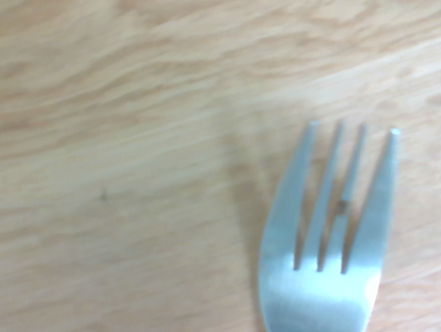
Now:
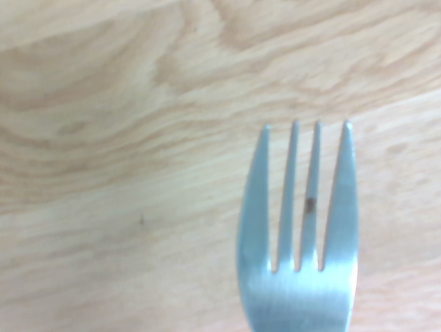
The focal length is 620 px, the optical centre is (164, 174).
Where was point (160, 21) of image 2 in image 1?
out of view
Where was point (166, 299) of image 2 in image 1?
[137, 299]
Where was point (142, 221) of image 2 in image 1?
[104, 196]
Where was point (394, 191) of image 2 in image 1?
[435, 154]
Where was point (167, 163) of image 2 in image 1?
[137, 120]
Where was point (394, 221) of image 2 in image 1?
[434, 193]
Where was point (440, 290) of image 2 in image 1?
out of view
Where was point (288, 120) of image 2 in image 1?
[296, 62]
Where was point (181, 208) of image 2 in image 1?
[155, 178]
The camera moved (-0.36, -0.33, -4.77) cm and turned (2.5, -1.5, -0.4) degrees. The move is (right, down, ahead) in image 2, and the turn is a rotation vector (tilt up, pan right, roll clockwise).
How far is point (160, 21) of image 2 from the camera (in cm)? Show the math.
Match in image 1: out of view, so can't triangulate
Depth ≈ 19.8 cm
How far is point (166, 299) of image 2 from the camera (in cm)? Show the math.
Match in image 1: (137, 299)
Lens distortion: small
Corrected for the turn = (137, 299) rotated by (-2.5, 1.5, 0.4) degrees = (152, 327)
Disparity in y = 327 - 299 = 28 px
Pixels from centre = 327 - 174 = 153 px
Depth = (focal length * move down - pixels from centre * move ahead) / disparity = (620 * (-0.33) - 153 * (-4.77)) / 28 = (-204.6 - (-729.81)) / 28 = 525.21 / 28 = 18.8 cm
